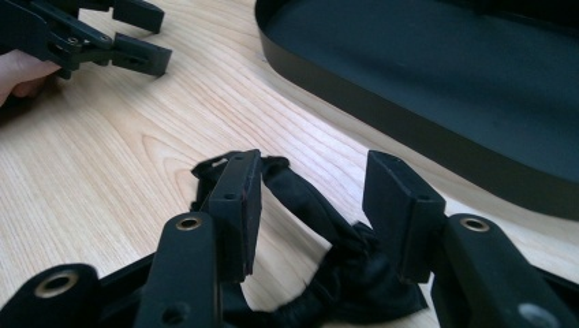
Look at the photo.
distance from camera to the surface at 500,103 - 18.0 cm.
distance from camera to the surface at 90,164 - 20.1 cm.
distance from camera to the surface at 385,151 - 17.7 cm.
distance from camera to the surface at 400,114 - 16.0 cm.
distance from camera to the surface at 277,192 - 13.9 cm.
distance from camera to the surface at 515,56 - 20.0 cm.
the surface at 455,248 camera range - 6.4 cm.
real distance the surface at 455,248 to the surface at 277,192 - 8.6 cm.
